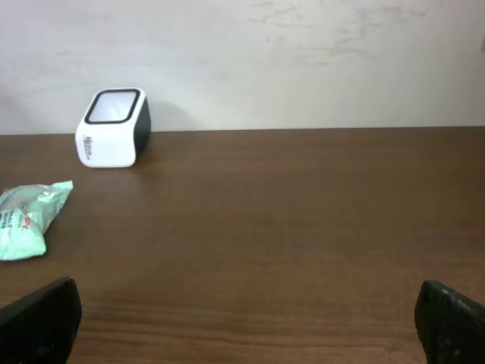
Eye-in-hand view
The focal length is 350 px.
Is the packet @ (6, 240) to the gripper's left or to its right? -> Left
Would the gripper still be short of the packet @ (6, 240) after advancing 30 cm in the direction it points? Yes or no? -> No
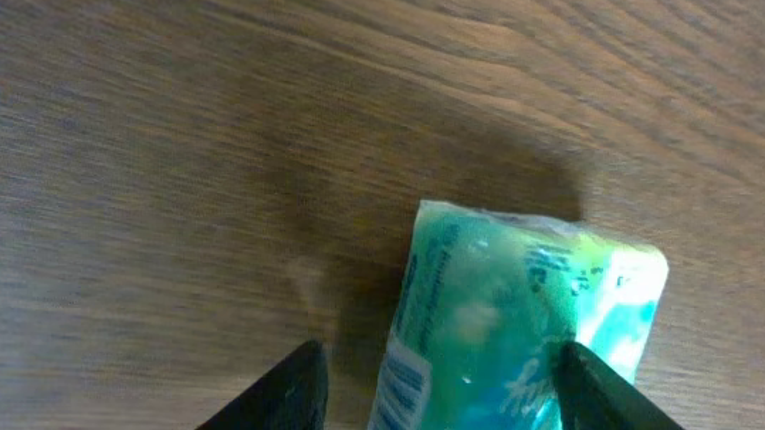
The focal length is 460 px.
Is the packet @ (524, 284) to the gripper's left or to its right? -> Right
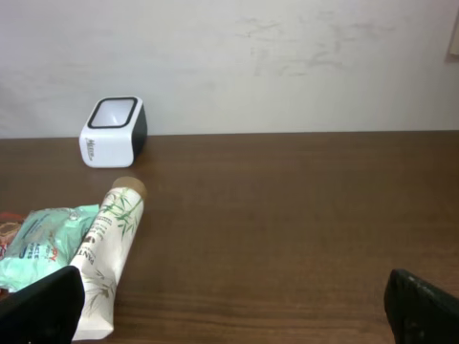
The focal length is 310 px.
Is the packet @ (40, 252) to the gripper's left or to its right? -> Left
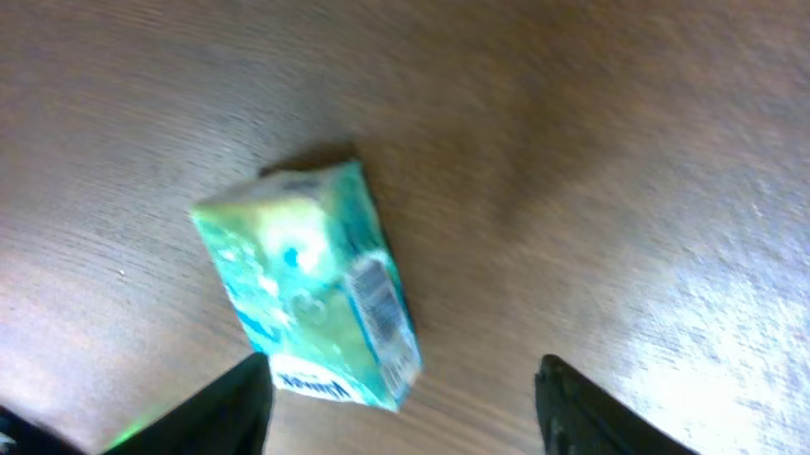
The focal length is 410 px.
Is the packet @ (287, 228) to the gripper's left or to its right? -> Left
